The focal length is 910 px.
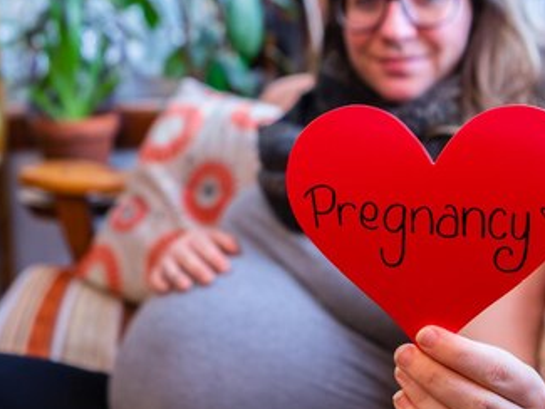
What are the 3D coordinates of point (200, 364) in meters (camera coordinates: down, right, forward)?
(0.18, -0.08, 1.00)

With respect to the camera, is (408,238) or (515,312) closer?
(408,238)

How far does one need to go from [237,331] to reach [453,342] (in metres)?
0.44

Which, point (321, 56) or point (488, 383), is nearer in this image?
point (488, 383)

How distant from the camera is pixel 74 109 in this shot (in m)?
2.12

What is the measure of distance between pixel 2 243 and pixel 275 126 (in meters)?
1.44

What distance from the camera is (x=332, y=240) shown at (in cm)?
67

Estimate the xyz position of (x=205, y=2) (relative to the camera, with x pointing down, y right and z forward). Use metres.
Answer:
(-0.51, -0.17, 2.30)

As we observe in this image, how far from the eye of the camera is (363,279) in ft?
2.22

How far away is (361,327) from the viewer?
41.0 inches

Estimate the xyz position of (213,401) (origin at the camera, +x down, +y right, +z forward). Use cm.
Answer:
(21, -6, 98)

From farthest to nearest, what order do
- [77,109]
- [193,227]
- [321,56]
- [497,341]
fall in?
[77,109] > [193,227] > [321,56] > [497,341]

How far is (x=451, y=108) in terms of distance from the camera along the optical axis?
41.5 inches

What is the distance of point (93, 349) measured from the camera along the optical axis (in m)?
1.43

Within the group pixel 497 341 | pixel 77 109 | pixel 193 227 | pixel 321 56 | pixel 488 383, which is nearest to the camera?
pixel 488 383

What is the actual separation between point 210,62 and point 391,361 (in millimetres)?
1243

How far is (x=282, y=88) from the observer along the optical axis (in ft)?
5.77

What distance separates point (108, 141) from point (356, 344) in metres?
1.25

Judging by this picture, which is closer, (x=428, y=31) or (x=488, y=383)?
(x=488, y=383)

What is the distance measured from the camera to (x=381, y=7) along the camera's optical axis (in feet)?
3.53

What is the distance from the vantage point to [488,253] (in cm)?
64

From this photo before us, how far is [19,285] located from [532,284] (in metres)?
0.99

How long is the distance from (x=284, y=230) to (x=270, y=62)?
1351mm
